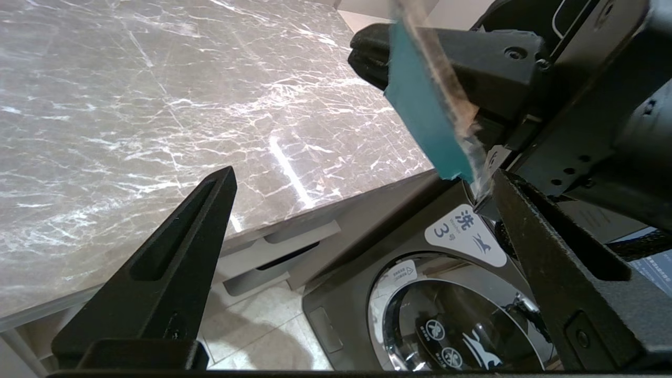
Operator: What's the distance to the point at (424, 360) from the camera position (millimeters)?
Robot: The z-distance from the camera to the point at (424, 360) is 1014 mm.
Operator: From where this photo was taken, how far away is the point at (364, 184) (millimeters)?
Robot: The range from the camera to the point at (364, 184) is 604 mm.
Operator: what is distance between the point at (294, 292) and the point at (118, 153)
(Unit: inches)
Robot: The point at (294, 292) and the point at (118, 153) are 44.2 in apart.
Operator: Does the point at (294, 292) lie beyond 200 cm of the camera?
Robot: No.
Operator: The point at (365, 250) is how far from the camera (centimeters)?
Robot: The point at (365, 250) has a depth from the camera of 102.4 cm.
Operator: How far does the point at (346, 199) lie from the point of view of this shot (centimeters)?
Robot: The point at (346, 199) lies at roughly 55.9 cm from the camera.
